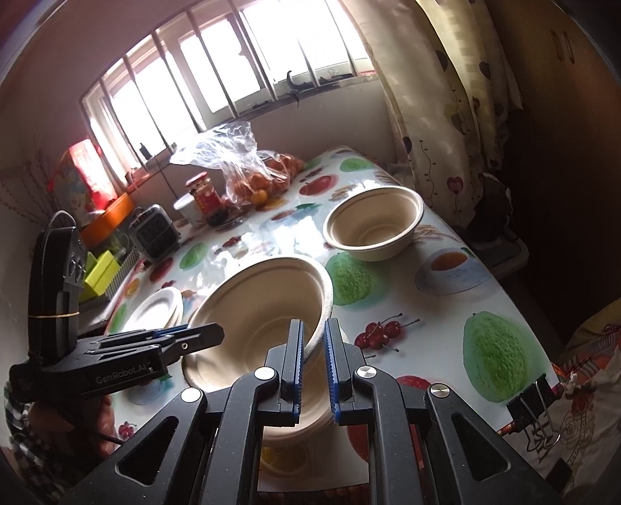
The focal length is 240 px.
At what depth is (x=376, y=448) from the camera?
48 mm

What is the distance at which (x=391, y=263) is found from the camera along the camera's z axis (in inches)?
11.14

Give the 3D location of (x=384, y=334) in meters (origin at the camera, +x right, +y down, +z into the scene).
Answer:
(0.074, 0.069, 0.222)

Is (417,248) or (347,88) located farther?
(347,88)

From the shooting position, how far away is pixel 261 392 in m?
0.07

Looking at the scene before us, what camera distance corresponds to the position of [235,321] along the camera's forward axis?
20.0cm

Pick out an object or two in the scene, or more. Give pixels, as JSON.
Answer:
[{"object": "binder clip", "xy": [532, 404]}]

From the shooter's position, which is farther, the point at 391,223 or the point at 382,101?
the point at 382,101

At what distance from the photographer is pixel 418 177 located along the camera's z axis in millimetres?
514

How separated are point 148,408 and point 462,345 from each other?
0.39 meters

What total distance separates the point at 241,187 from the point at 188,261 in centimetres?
22.0

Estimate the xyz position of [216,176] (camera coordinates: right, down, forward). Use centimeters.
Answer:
(-32.2, -30.2, 74.0)

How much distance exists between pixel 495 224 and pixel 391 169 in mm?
396

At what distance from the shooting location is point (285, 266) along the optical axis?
7.57 inches

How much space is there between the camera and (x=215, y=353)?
17.7 centimetres

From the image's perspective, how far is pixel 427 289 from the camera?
0.23m

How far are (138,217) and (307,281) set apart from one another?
1.864 ft

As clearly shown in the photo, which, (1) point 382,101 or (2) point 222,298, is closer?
(2) point 222,298
